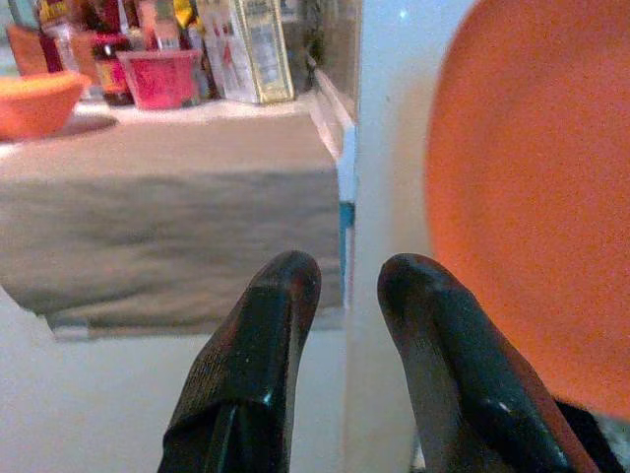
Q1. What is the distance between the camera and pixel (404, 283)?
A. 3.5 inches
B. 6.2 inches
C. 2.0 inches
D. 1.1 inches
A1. A

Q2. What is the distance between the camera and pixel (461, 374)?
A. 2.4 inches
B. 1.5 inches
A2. A

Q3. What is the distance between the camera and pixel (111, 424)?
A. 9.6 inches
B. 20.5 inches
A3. B

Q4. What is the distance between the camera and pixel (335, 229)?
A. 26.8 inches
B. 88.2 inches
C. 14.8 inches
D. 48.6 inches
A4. C

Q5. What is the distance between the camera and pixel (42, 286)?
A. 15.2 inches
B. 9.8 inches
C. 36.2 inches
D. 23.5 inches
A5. A

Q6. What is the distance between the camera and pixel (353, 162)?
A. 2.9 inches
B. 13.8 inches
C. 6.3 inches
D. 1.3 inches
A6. B

